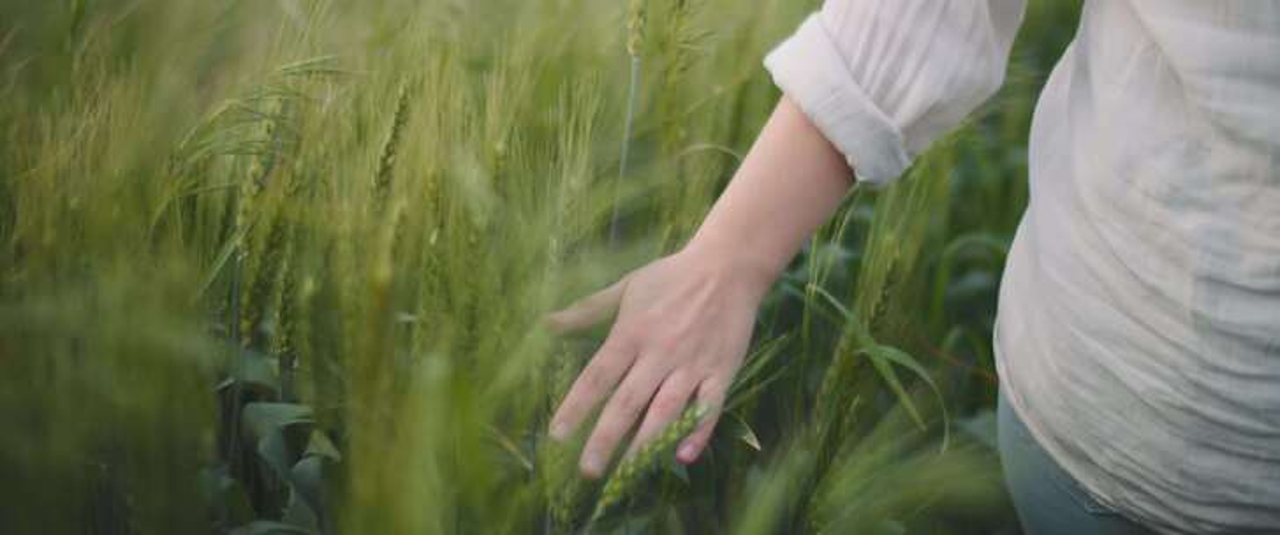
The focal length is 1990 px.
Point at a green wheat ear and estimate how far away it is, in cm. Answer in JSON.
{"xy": [647, 460], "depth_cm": 119.9}
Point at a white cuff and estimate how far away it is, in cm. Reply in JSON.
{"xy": [838, 104], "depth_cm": 128.6}
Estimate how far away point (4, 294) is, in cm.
125.0
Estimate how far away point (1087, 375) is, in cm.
134.1
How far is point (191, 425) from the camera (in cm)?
124.7
